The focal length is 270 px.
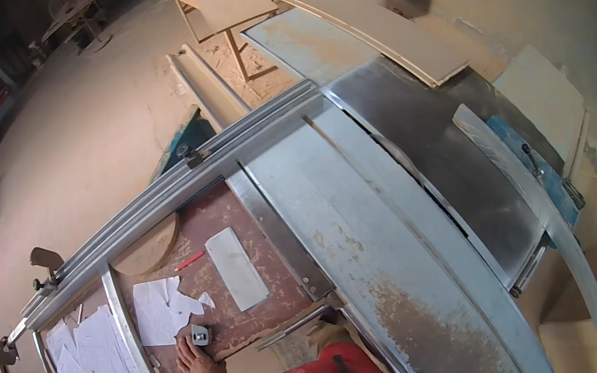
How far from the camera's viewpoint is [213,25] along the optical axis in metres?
1.275

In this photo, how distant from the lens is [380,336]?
0.574 m

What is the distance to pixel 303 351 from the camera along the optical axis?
1.287m

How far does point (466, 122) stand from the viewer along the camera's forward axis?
0.742 metres

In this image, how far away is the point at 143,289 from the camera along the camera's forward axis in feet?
2.304

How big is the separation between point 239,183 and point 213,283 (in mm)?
302

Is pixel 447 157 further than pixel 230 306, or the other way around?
pixel 447 157

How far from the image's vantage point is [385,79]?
89.7cm

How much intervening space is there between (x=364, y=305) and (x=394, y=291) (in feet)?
0.284

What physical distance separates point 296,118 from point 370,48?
1.629 feet

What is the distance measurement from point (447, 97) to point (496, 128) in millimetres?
224

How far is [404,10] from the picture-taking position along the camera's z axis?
2302 mm

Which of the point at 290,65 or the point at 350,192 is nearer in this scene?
the point at 350,192

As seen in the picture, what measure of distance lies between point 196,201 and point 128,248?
290 millimetres

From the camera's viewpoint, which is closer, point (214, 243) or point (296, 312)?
point (296, 312)

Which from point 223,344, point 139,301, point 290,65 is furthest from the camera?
point 290,65

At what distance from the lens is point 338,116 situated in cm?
85.2

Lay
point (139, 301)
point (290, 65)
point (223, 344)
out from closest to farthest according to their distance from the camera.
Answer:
point (223, 344), point (139, 301), point (290, 65)

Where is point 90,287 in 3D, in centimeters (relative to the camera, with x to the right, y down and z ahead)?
(-76.6, 37.8, 71.3)

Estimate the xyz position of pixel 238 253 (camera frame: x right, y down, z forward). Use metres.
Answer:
(-0.169, 0.189, 0.728)

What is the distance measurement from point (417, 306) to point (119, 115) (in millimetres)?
2862

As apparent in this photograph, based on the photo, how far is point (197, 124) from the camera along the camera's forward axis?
1372 mm

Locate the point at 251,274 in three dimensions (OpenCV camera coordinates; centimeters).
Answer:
(-12.7, 24.3, 69.8)
